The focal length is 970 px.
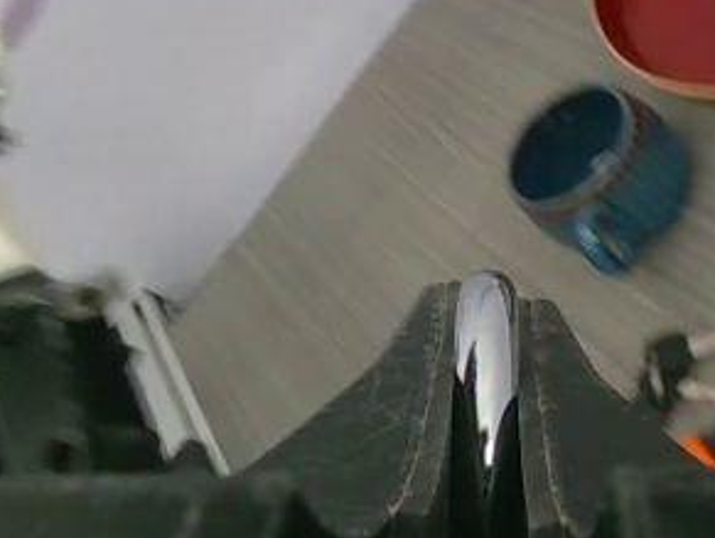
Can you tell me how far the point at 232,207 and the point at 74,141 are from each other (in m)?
0.147

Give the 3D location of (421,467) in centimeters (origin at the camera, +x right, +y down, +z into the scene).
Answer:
(0.6, 1.7, 8.2)

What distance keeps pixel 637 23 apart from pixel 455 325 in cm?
49.6

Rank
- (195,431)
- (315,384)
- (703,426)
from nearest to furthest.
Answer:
1. (703,426)
2. (315,384)
3. (195,431)

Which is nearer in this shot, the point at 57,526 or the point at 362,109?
the point at 57,526

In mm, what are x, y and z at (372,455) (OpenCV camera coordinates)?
(2, 16, 86)

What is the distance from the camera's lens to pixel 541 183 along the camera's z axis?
20.05 inches

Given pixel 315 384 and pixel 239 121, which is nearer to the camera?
pixel 315 384

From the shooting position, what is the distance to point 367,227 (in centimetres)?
69.0

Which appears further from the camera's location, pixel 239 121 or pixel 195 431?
pixel 239 121

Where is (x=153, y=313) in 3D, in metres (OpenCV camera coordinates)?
(-0.173, 0.037, 0.875)

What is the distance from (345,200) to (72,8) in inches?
10.18

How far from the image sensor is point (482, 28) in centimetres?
69.1

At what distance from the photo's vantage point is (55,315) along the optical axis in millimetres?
250

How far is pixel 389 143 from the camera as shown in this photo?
715 mm

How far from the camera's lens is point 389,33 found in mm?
789

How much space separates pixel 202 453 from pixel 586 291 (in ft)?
1.060

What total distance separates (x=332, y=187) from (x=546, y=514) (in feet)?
2.250

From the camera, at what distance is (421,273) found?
0.622 metres

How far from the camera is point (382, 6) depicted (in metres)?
0.852

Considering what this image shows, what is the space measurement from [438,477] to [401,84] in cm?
68.0

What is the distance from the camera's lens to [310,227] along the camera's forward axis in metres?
0.747

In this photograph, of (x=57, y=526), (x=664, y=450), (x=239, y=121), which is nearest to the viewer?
(x=57, y=526)
